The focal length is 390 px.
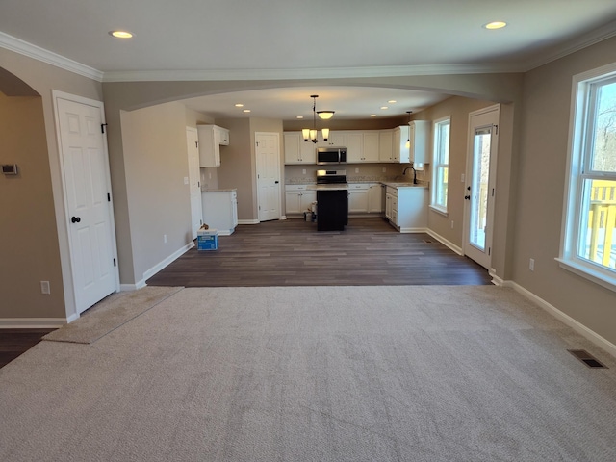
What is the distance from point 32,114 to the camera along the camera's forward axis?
3.39 m

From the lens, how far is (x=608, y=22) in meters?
2.86

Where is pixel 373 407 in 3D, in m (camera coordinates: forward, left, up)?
(2.36, -0.40, -1.07)

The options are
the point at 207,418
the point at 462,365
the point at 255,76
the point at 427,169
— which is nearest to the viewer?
the point at 207,418

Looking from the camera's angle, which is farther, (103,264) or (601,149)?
(103,264)

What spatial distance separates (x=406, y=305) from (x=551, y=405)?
1717mm

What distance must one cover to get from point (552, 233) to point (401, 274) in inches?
71.7

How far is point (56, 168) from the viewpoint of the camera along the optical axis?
355cm

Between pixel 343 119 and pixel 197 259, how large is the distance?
5.73 m

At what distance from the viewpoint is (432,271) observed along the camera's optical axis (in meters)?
5.15

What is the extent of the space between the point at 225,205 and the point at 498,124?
16.9ft

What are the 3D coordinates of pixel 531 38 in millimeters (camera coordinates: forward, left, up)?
(3219, -1851, 1596)

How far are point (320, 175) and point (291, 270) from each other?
5.14m

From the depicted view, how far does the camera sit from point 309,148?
9922mm

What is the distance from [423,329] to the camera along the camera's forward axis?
3.42 metres

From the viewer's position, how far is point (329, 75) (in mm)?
4211

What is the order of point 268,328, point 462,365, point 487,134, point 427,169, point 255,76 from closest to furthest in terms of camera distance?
point 462,365, point 268,328, point 255,76, point 487,134, point 427,169

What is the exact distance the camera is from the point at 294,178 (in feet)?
33.7

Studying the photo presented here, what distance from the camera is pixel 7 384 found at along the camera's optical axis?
106 inches

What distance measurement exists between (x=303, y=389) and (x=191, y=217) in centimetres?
500

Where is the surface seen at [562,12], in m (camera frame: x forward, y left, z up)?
(2.65, -1.74, 1.49)

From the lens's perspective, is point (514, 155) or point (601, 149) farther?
point (514, 155)
